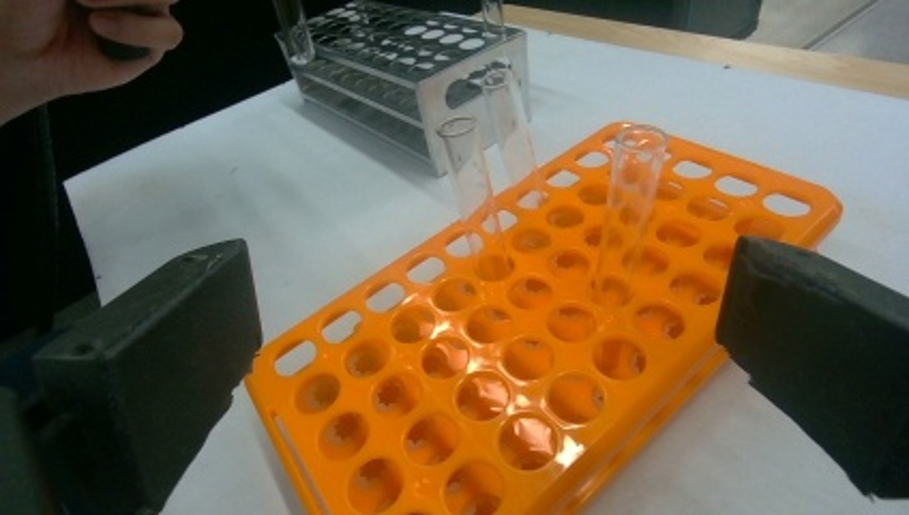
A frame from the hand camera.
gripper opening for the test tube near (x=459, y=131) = 1.3 cm
